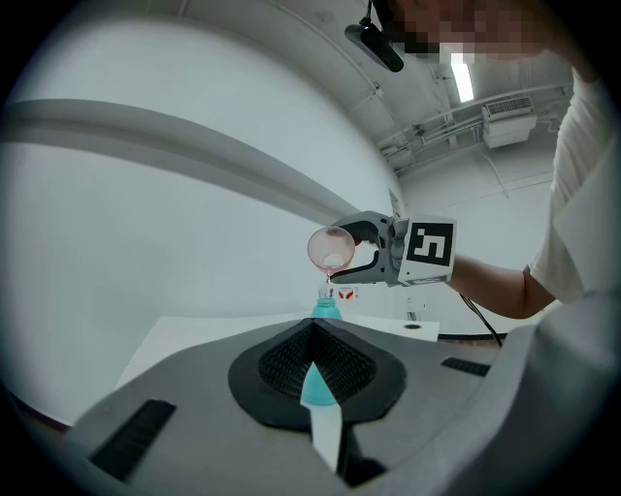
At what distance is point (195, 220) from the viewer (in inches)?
20.69

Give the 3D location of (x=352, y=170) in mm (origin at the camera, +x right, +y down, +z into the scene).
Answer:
(377, -692, 1190)

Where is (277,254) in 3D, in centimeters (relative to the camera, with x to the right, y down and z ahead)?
(-17.3, 3.7, 77.1)

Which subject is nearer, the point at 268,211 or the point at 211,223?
the point at 211,223

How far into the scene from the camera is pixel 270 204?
2.570 feet

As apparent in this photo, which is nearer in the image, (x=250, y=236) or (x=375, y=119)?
(x=250, y=236)

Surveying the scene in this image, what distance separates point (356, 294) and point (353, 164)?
48.51 inches

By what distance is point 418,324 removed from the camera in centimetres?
44.7

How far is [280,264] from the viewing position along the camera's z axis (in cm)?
77.1

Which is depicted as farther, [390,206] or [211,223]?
[390,206]

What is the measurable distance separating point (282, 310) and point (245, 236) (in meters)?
0.423

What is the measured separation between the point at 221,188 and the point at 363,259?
125.6cm

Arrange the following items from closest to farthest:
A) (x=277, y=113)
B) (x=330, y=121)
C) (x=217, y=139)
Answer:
(x=217, y=139) → (x=277, y=113) → (x=330, y=121)

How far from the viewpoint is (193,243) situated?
51.1cm

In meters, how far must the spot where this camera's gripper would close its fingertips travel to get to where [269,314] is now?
0.671

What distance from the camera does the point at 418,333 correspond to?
1.176 feet

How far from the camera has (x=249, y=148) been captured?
0.577m

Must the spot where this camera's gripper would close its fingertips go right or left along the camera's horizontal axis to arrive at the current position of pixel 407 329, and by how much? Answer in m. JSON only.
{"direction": "right", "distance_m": 0.321}

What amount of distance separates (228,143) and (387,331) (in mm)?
995

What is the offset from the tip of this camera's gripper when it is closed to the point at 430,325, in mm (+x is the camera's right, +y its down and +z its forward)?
(428, 234, 296)

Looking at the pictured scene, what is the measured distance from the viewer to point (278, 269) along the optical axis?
75.9 centimetres

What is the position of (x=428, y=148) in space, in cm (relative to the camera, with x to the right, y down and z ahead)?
(223.4, -187.6, 200.3)

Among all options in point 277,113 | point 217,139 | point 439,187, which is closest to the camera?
point 217,139

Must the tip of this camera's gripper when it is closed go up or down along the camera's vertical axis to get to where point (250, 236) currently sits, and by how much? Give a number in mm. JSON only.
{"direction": "up", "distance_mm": 105}

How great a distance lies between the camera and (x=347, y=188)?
1061mm

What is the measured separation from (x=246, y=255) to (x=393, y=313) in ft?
6.488

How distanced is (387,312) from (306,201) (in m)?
1.627
